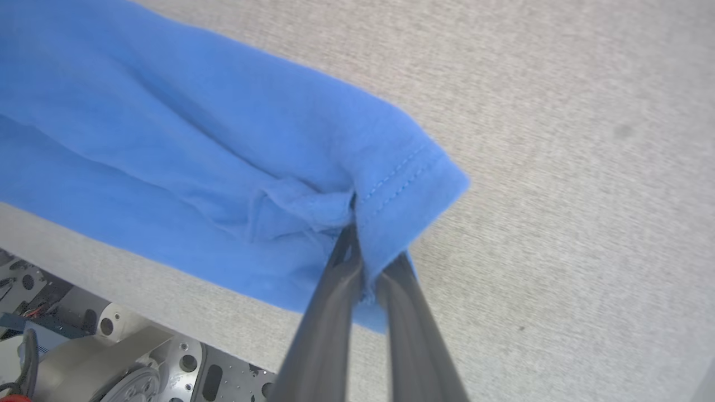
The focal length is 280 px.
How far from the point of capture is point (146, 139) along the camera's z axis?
139 mm

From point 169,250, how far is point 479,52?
201 millimetres

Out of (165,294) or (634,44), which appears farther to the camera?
(165,294)

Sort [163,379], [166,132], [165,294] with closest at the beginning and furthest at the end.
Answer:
[166,132] → [165,294] → [163,379]

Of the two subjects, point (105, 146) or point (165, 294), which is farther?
point (165, 294)

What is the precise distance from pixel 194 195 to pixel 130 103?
0.190 feet

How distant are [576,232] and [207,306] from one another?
0.739 feet

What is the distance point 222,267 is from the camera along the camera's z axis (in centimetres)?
15.4

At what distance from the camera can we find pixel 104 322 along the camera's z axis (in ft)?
1.451

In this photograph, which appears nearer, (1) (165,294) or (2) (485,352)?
(2) (485,352)

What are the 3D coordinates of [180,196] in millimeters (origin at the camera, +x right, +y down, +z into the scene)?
(-91, -2, 141)

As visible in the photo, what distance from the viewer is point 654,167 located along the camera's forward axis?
0.144 m

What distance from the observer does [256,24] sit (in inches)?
5.77

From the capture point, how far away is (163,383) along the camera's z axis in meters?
0.410

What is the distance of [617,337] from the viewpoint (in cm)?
15.3

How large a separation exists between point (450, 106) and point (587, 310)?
0.450ft

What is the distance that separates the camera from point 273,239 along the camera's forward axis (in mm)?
138

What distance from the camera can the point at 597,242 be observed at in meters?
0.148

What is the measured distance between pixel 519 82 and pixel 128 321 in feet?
1.943

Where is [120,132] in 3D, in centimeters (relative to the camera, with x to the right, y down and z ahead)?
(-12.4, -3.6, 14.1)

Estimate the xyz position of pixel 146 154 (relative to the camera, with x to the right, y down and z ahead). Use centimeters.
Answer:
(-10.9, -2.4, 14.0)

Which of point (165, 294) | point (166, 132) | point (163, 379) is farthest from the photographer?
point (163, 379)

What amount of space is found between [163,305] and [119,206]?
75 millimetres
